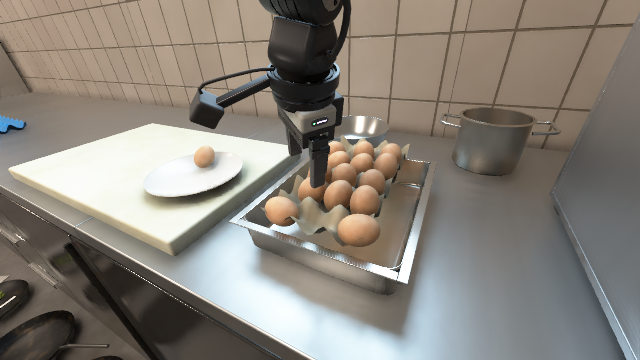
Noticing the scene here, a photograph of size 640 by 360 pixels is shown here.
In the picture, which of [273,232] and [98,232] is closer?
[273,232]

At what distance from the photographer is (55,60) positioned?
1667 mm

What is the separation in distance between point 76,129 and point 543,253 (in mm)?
1549

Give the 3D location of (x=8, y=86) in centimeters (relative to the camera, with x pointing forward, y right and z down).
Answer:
(195.4, -242.6, -72.8)

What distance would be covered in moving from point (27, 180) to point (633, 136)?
1.12m

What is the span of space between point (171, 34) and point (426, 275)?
52.89 inches

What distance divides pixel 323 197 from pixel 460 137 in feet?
1.33

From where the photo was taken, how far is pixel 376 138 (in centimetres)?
63.9

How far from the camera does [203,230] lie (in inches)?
17.40

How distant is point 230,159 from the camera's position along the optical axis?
59.8cm

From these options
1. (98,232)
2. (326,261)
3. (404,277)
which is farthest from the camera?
(98,232)

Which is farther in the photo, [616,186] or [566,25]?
[566,25]

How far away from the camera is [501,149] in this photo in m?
0.54

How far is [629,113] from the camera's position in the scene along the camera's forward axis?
0.998 ft

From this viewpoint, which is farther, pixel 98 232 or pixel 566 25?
pixel 566 25

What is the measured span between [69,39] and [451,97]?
2.09 meters

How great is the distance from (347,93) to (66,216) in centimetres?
80.2

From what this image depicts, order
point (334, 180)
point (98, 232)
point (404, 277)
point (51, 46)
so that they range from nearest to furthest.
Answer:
point (404, 277) → point (334, 180) → point (98, 232) → point (51, 46)

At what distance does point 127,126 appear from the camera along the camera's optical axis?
1055mm

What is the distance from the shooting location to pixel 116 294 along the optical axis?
2.015ft

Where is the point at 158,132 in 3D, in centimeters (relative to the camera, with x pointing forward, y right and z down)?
(85.3, -54.9, -16.2)

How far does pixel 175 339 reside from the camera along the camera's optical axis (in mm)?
545

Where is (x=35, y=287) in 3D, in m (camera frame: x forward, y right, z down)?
(1.439, -1.631, 0.616)
